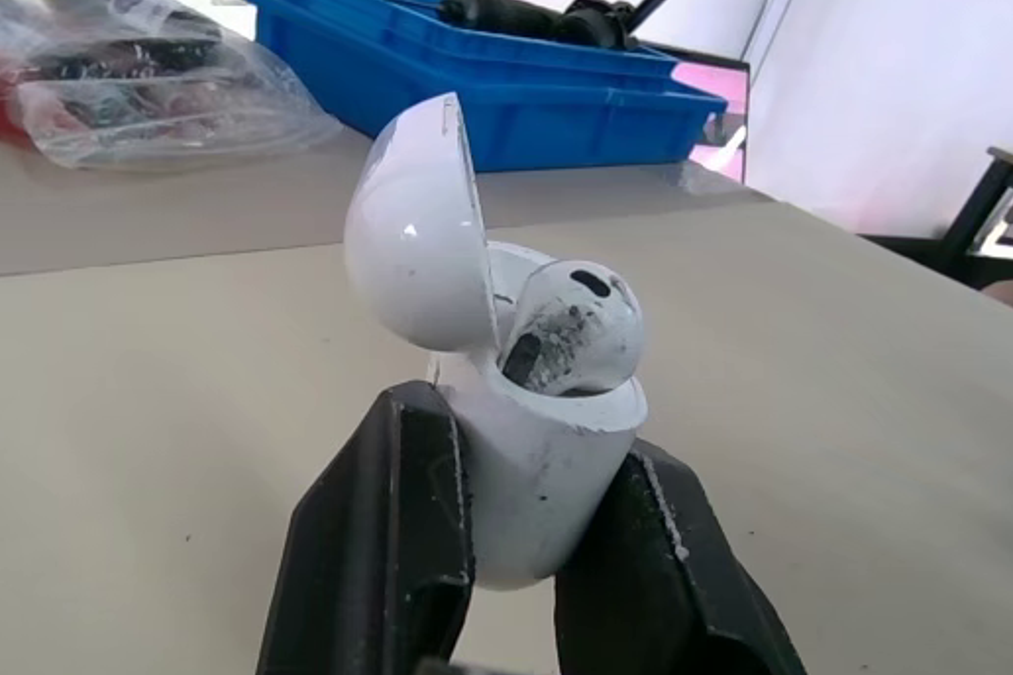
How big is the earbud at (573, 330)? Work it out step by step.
Actual size ≈ 1.2 cm
Endpoints: (515, 313), (641, 350)
Apparent size = sqrt((641 - 515)^2 + (350 - 313)^2) = 131 px
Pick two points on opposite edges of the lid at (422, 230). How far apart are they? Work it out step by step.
Actual size ≈ 1.3 cm
Endpoints: (344, 245), (481, 219)
Apparent size = sqrt((481 - 344)^2 + (245 - 219)^2) = 139 px
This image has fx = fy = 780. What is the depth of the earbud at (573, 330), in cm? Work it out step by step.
Depth = focal length * actual size / apparent size = 780 * 1.2 / 131 = 7.1 cm
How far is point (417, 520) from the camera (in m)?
0.065
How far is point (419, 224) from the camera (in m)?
0.065
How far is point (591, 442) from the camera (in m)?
0.070
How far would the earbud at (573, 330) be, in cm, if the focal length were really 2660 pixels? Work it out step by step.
Depth = focal length * actual size / apparent size = 2660 * 1.2 / 131 = 24.4 cm
